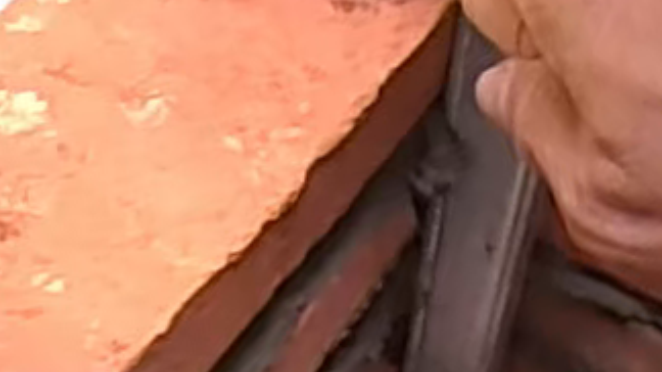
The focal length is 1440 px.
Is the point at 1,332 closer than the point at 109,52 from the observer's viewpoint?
Yes

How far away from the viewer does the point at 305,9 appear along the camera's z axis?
391 mm

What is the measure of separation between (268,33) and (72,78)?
5.4cm

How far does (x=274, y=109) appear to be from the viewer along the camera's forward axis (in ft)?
1.213

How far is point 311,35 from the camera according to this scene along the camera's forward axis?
0.385m

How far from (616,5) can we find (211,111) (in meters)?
0.147

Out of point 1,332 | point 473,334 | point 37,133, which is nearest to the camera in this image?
point 1,332

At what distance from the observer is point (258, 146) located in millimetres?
362

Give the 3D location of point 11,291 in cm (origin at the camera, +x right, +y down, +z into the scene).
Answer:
(-7.4, 2.4, 33.1)

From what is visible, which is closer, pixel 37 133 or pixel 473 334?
pixel 37 133

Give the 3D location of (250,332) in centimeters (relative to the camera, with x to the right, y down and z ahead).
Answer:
(-2.2, 4.0, 39.2)

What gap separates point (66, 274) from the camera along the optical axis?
335mm

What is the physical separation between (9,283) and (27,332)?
1.4 centimetres

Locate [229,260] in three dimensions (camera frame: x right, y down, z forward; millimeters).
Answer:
(-24, 18, 345)

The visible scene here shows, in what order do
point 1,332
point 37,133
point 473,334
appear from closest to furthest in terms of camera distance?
point 1,332 < point 37,133 < point 473,334

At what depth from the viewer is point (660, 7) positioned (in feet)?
0.786

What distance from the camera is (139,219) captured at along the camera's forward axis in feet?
1.137

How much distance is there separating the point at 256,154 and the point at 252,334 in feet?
0.190

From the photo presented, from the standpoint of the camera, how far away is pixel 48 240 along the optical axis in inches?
13.41

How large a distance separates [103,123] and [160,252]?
0.042m

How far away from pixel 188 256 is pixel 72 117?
0.167 feet

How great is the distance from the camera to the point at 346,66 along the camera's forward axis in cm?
38.0

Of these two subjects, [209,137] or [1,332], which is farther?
[209,137]
